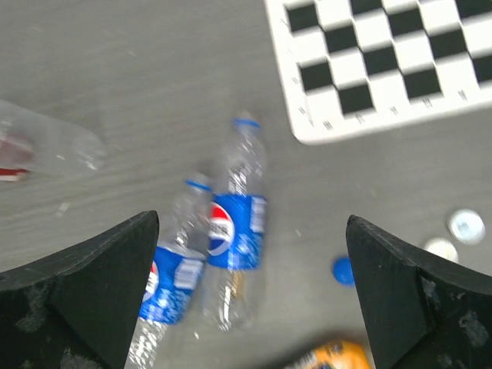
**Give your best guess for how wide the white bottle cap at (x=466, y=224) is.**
around 4.2 centimeters

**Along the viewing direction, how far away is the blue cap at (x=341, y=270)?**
around 36.3 centimeters

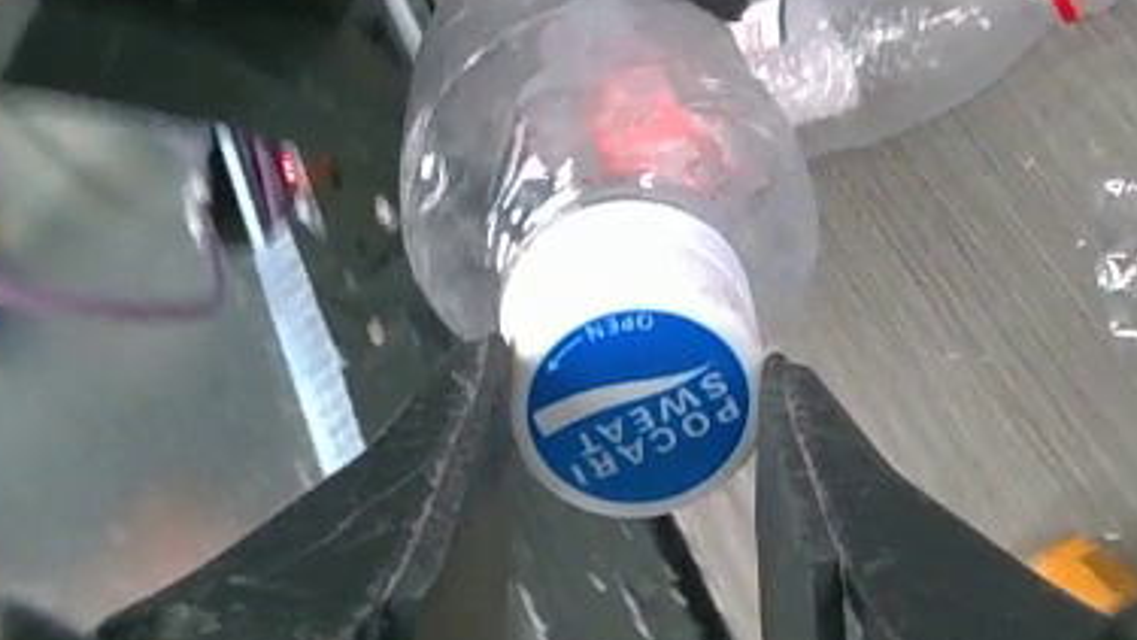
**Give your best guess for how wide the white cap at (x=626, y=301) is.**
around 2.6 centimeters

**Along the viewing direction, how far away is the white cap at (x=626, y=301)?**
around 13.7 centimeters

